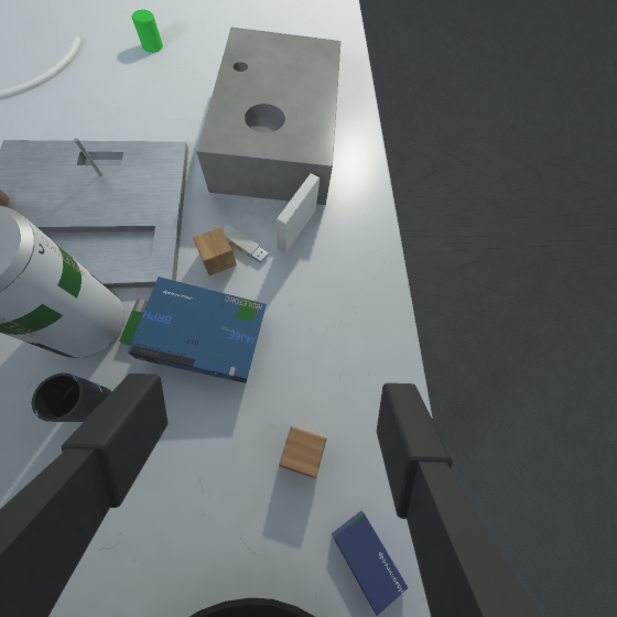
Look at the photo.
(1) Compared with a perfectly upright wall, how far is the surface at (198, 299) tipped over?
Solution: Approximately 82°.
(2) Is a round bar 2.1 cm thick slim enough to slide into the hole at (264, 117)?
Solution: Yes.
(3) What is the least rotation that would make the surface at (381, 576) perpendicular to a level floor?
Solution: Approximately 90°.
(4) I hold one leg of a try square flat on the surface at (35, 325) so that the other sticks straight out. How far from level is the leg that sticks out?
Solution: Approximately 0°.
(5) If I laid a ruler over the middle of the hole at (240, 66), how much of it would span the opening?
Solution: Approximately 1.6 cm.
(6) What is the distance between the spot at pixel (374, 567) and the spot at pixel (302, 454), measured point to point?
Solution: Approximately 9.1 cm.
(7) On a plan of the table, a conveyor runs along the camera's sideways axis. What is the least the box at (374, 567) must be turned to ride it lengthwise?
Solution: Approximately 58°.
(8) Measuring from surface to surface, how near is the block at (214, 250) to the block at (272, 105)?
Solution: Approximately 6.1 cm.
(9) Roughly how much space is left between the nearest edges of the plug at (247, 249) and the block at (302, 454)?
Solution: Approximately 15.5 cm.
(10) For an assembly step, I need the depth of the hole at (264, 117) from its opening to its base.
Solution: Approximately 1.4 cm.
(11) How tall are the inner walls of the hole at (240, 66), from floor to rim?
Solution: Approximately 0.7 cm.
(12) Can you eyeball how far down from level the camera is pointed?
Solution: Approximately 68°.
